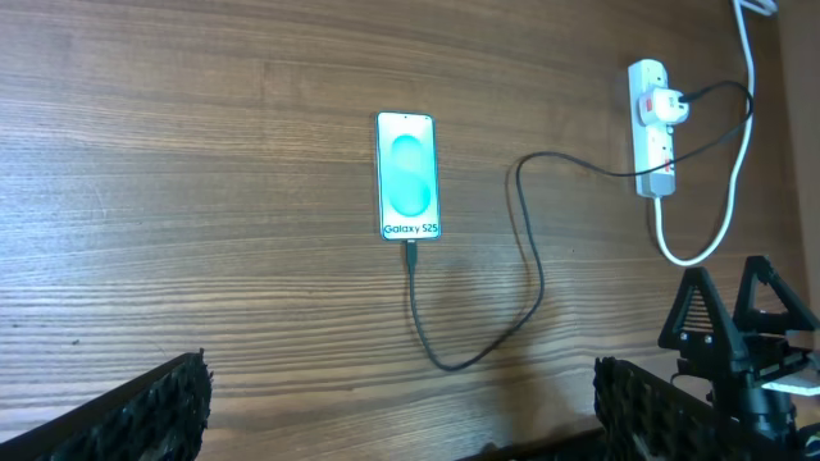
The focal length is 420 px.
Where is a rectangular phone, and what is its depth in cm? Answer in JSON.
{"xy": [405, 133], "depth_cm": 47.5}
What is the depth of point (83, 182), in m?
0.361
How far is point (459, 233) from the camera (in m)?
0.499
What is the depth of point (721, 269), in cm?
68.1
